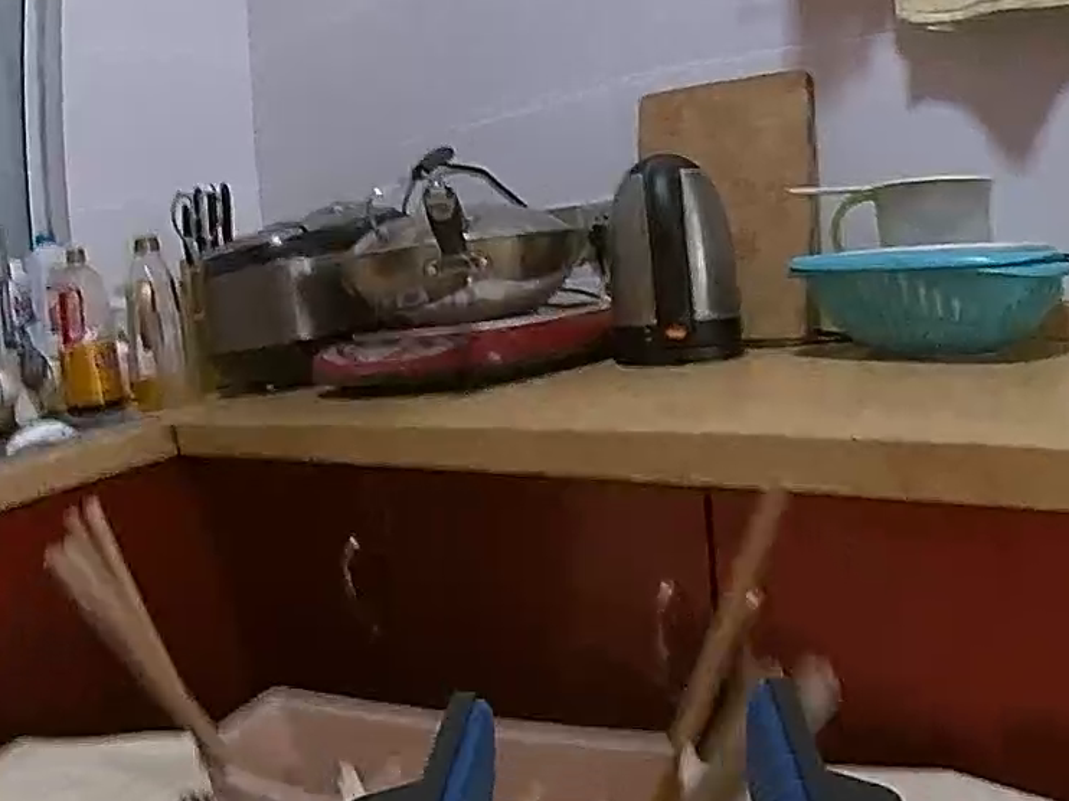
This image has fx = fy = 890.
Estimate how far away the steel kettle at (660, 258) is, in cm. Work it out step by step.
Physical span: about 13.9 cm
Edges: (608, 261), (734, 256)
Span in pixels = sqrt((734 - 608)^2 + (261 - 256)^2) = 126 px
Distance from the camera = focal length * physical span / span in pixels = 890 * 13.9 / 126 = 98.2 cm
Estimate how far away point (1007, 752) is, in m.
0.55
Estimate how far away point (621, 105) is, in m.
1.19
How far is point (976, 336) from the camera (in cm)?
79.2
